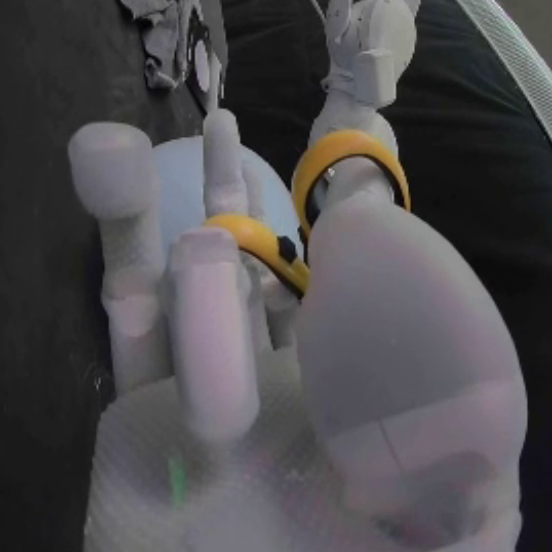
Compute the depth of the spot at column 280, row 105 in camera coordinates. The spot at column 280, row 105 has a depth from the camera of 1013 mm.
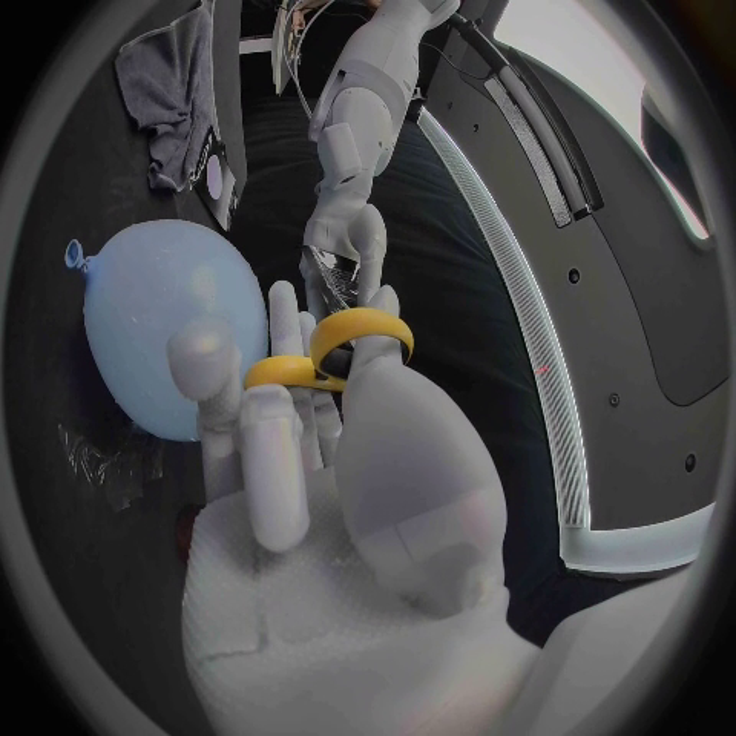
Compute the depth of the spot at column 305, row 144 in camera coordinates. The spot at column 305, row 144 has a depth from the camera of 1129 mm.
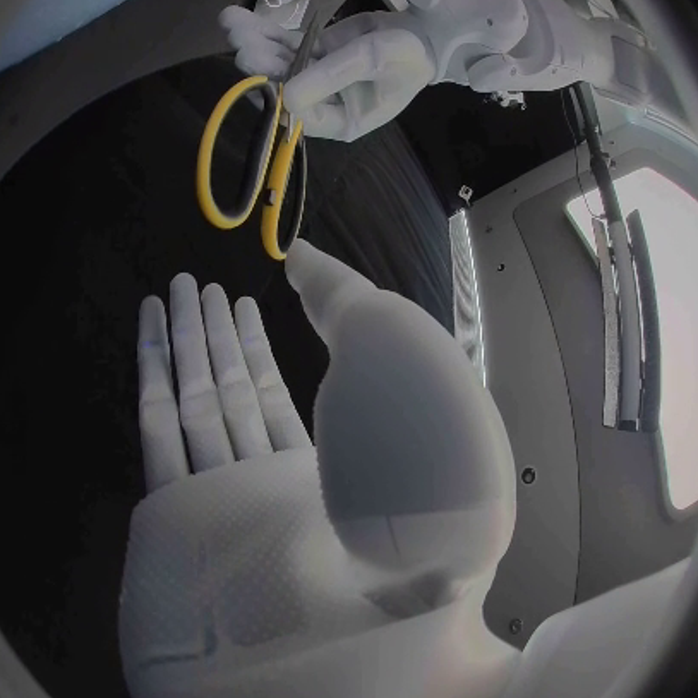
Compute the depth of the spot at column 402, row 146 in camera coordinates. The spot at column 402, row 146 has a depth from the camera of 1799 mm.
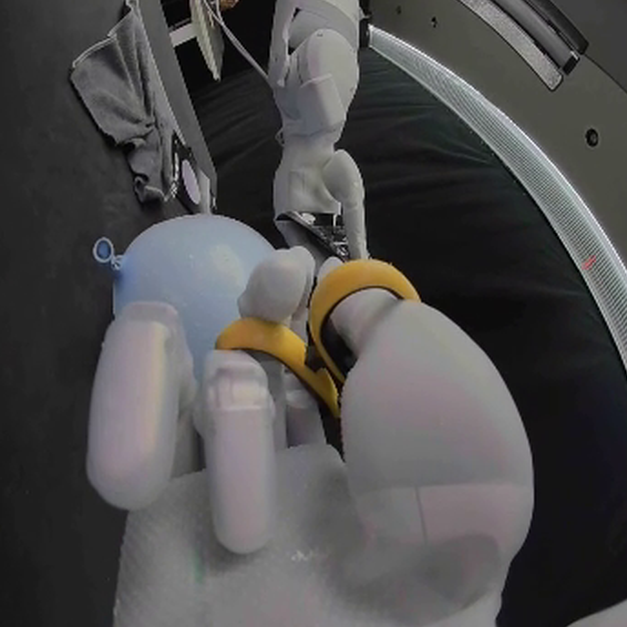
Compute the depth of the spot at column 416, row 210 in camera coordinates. The spot at column 416, row 210 has a depth from the camera of 1051 mm.
